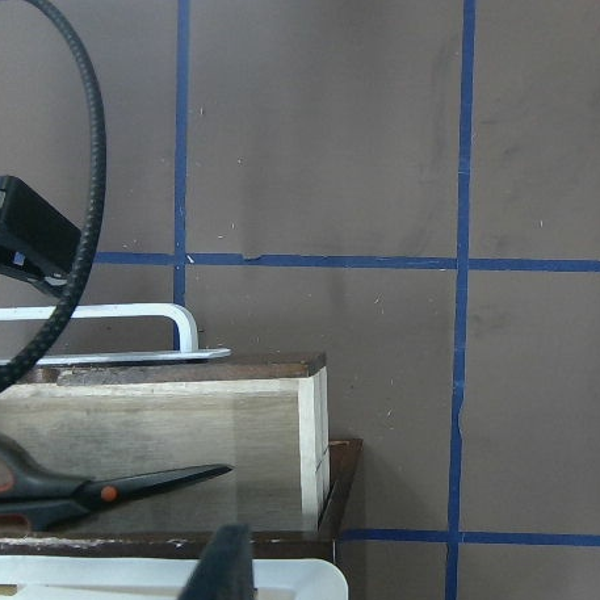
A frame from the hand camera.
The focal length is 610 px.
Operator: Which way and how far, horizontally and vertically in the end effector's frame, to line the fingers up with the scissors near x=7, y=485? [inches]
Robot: The sideways and vertical offset from the gripper's axis to the scissors near x=7, y=485 is 10.5 in to the left and 3.1 in down.
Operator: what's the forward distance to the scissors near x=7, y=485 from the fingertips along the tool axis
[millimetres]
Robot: Roughly 232 mm ahead of the tips.
